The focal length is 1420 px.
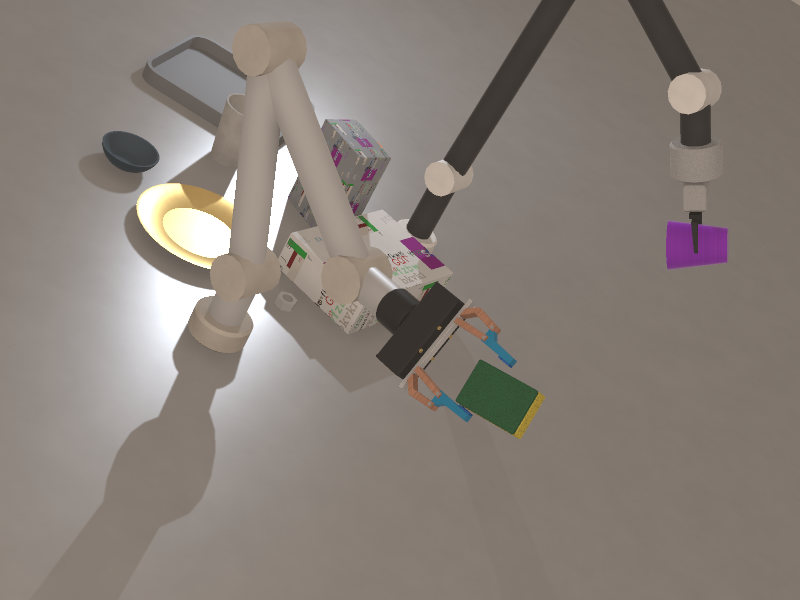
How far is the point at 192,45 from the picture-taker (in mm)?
2428

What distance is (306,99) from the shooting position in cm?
169.2

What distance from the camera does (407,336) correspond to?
1.660 meters

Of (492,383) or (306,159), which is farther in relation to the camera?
(306,159)

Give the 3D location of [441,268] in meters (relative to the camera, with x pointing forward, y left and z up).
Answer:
(2.104, -0.062, 0.047)

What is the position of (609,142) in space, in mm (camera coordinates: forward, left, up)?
(2927, -432, 325)

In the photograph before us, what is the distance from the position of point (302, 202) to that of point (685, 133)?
1.970ft

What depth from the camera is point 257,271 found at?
176.3 cm

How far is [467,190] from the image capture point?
97.50 inches

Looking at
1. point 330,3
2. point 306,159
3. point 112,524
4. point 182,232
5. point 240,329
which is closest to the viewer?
point 112,524

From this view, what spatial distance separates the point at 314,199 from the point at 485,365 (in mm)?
300

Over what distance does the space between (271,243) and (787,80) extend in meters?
2.185

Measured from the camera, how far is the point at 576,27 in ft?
11.122

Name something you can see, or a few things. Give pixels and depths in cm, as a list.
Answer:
- nut [285,301]: 194.6 cm
- sponge [500,399]: 157.8 cm

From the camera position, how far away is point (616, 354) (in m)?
2.260

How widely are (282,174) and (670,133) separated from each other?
1.189 meters

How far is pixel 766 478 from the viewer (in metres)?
2.167

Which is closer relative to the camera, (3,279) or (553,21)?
(3,279)
